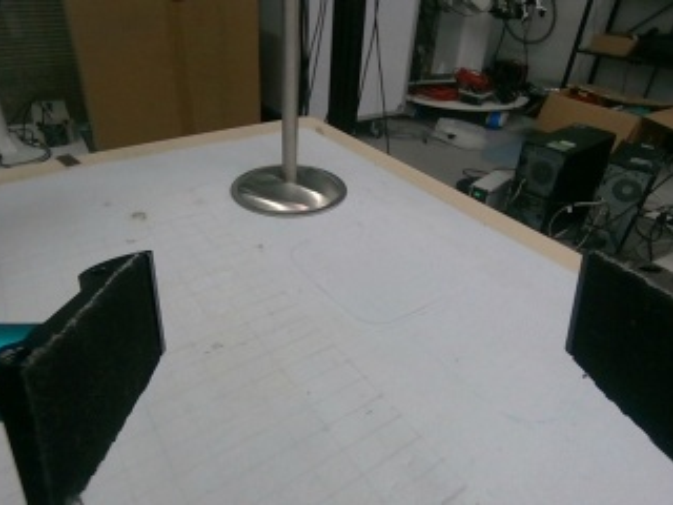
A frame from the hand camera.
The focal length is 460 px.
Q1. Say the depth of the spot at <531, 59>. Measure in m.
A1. about 3.40 metres

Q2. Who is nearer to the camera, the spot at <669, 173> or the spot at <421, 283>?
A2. the spot at <421, 283>

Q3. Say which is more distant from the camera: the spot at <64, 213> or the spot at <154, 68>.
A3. the spot at <154, 68>

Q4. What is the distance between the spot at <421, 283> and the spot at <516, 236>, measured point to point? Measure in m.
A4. about 0.15 metres

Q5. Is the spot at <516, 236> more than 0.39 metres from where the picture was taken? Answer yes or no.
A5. yes

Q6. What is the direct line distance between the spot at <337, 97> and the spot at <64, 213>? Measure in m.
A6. about 1.18 metres

